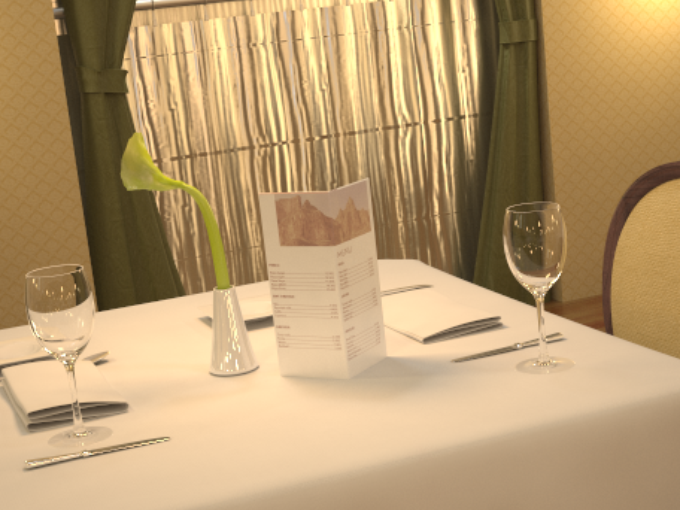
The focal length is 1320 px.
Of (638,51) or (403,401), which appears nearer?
(403,401)

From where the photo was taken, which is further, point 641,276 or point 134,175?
point 641,276

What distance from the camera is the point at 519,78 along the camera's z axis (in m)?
5.13

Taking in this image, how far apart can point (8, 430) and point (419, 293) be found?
0.77 metres

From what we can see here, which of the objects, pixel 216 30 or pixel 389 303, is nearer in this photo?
pixel 389 303

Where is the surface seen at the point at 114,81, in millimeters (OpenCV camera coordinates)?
(-771, -593, 4549)

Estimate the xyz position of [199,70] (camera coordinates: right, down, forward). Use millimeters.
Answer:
(-509, -666, 4815)

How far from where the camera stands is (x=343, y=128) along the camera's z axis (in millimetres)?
5047

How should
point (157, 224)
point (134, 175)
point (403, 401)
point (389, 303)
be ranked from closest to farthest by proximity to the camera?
point (403, 401) < point (134, 175) < point (389, 303) < point (157, 224)

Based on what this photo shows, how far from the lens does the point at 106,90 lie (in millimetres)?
4542

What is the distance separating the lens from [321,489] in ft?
5.02

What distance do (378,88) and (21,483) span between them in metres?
3.63

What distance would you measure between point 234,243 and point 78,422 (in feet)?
10.5

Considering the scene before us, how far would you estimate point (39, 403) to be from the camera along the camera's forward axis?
72.6 inches

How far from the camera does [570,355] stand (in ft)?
6.23

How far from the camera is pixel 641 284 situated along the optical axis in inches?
93.5

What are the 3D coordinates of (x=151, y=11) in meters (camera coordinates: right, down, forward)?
(-0.67, -0.87, 4.77)

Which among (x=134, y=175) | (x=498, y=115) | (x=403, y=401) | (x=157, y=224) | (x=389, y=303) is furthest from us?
(x=498, y=115)

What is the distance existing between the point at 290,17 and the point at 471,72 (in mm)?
781

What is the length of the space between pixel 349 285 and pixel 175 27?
10.1ft

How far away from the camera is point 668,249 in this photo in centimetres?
231

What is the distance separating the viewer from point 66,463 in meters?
1.67

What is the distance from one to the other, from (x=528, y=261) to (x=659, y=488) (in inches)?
13.7
